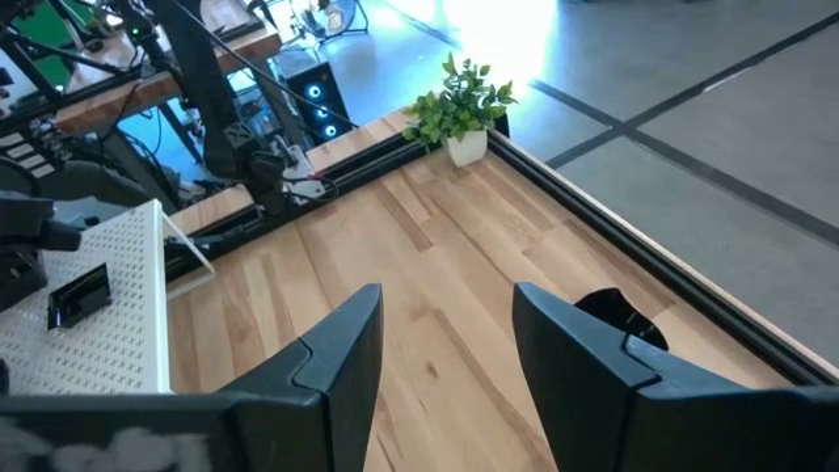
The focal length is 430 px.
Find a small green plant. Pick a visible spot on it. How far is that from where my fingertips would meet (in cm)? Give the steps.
Where the fingertips would meet: pixel (458, 305), depth ≈ 10.9 cm
Small green plant: pixel (455, 112), depth ≈ 62.9 cm
Ahead = object depth - fingertip depth = 62.9 - 10.9 = 52.0 cm
Right of the fingertips ≈ 4.6 cm
Down from the fingertips ≈ -19.6 cm
Total distance = √(ahead² + right² + down²) = √(52.0² + 4.6² + (-19.6)²) = 55.8 cm
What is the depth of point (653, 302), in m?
0.473
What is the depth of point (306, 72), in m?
2.135
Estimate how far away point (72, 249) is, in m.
0.428
